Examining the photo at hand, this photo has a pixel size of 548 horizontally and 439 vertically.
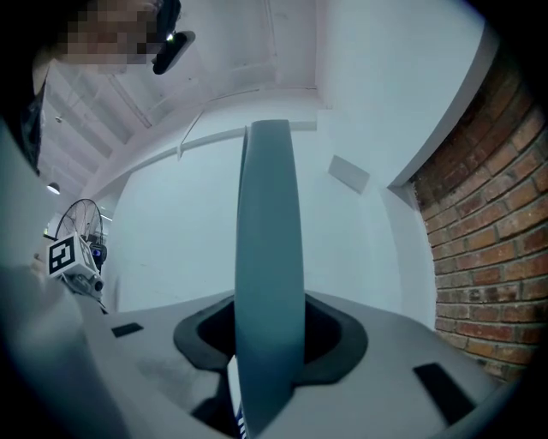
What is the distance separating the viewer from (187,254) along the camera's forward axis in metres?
0.636

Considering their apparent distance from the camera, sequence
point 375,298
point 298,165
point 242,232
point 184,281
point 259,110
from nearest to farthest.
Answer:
point 242,232 → point 375,298 → point 184,281 → point 298,165 → point 259,110

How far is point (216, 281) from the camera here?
56.5 cm

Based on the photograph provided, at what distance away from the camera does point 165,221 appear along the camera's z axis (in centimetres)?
73.9

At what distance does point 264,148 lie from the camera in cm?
10.6

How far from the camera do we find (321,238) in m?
0.560

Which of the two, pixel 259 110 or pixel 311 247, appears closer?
pixel 311 247

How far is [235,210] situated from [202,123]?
47.33 inches

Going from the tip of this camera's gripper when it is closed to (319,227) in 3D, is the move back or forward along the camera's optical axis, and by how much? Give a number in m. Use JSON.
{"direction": "forward", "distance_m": 0.474}

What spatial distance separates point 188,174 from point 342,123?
3.742 feet

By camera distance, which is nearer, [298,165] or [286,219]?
[286,219]

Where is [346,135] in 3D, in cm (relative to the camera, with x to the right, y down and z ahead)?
(41.0, -48.2, 59.9)

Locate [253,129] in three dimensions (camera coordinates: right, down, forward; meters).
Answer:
(-0.021, -0.092, 0.113)

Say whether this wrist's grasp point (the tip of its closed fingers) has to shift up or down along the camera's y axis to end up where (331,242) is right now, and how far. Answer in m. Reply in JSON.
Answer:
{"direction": "down", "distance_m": 0.042}

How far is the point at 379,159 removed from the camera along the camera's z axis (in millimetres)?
454

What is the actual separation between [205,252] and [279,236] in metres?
0.672

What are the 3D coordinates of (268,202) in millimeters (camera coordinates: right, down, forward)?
(-4, -13, 93)

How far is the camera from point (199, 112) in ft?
4.045

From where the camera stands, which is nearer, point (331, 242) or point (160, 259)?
point (331, 242)

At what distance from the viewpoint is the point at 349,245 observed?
1.717ft

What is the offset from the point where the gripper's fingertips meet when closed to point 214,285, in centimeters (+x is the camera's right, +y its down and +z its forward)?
(-28.3, 26.4, 45.2)

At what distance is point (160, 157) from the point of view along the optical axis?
3.467 feet

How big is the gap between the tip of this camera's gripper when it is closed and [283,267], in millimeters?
40

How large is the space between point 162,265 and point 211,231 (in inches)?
16.15

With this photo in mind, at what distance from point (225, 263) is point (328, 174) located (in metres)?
0.729

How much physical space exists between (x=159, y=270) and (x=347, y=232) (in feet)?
3.549

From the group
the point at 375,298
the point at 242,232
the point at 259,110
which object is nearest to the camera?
the point at 242,232
